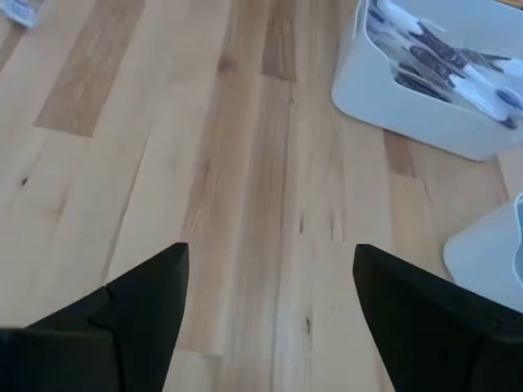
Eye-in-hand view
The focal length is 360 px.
Query: Move the jaws to point at the white bin at column 494, row 266: how far each way?
Result: 0.185 metres to the right and 0.088 metres down
Query: Depth reading at the white bin at column 494, row 266?
Result: 0.269 metres
